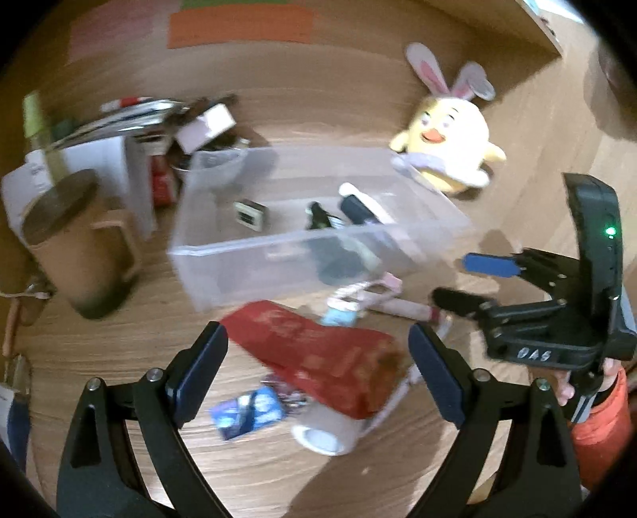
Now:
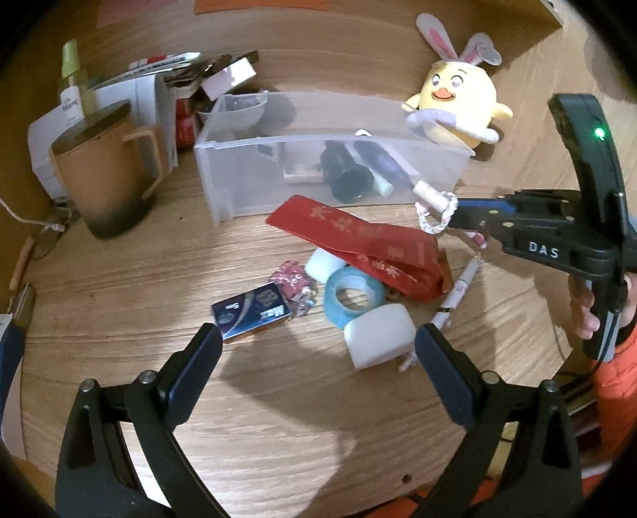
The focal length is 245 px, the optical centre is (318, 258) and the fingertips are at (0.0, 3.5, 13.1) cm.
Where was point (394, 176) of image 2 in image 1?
[382, 245]
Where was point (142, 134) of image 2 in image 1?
[112, 223]
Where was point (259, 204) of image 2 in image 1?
[243, 289]
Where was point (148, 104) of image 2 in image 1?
[117, 171]
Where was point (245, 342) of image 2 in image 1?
[245, 440]
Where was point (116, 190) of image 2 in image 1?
[95, 278]
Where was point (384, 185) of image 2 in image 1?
[371, 259]
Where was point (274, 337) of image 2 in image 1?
[272, 435]
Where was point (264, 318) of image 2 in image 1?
[261, 422]
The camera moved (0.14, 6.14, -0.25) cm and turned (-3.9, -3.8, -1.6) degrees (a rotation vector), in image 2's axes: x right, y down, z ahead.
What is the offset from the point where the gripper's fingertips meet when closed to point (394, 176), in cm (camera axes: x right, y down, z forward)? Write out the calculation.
In image 1: (382, 245)
Lens distortion: too large to triangulate
Estimated depth ≈ 21.0 cm
Right of the camera ≈ 7.0 cm
Down from the camera ≈ -7.6 cm
From the fingertips = (right, down, depth) − fingertips = (7.0, -7.6, 21.0) − (0.0, 3.5, 13.1) = (7.0, -11.1, 7.9) cm
Is that point where the fingertips would close? no
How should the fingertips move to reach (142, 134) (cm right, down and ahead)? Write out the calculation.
In image 1: (112, 223)
Lens distortion: too large to triangulate
Estimated depth ≈ 14.0 cm
Right of the camera ≈ -14.2 cm
Down from the camera ≈ -10.0 cm
From the fingertips = (right, down, depth) − fingertips = (-14.2, -10.0, 14.0) − (0.0, 3.5, 13.1) = (-14.2, -13.5, 0.9) cm
Is that point where the fingertips would close? no
